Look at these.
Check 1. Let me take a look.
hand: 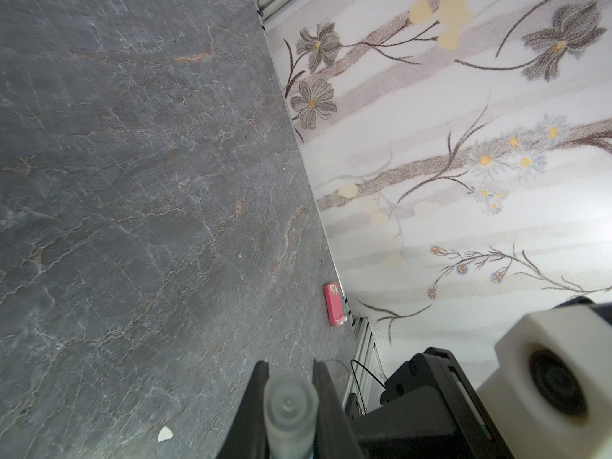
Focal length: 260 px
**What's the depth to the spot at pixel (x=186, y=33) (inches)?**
11.7 inches

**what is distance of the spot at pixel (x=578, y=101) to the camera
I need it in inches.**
17.4 inches

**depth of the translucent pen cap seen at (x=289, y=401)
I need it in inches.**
2.8 inches

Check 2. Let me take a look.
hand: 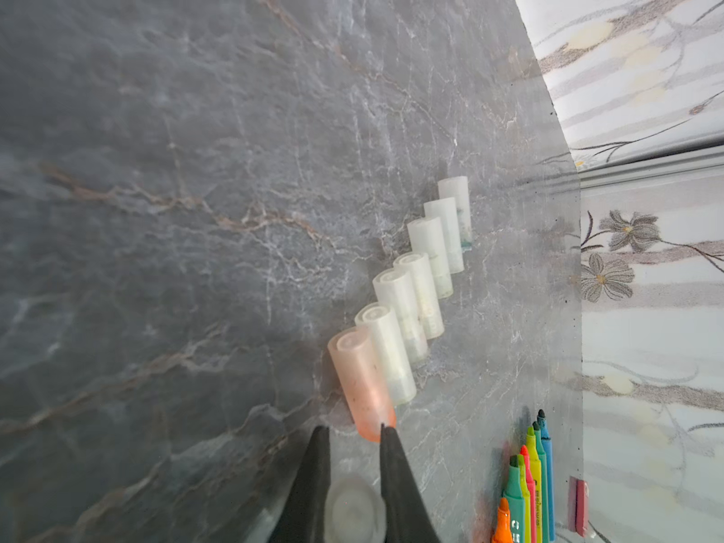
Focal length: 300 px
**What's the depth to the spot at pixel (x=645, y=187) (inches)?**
25.3 inches

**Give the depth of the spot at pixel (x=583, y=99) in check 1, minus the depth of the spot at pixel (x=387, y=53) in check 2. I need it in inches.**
12.0 inches

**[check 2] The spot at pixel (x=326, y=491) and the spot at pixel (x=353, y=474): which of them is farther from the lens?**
the spot at pixel (x=353, y=474)

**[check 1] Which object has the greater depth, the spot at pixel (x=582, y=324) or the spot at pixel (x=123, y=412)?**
the spot at pixel (x=123, y=412)

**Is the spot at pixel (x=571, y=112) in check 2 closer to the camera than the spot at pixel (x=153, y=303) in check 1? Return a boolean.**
false

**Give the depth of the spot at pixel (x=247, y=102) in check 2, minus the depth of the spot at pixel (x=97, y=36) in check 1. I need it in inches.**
-4.5 inches

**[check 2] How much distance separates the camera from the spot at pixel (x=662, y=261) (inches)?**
24.2 inches

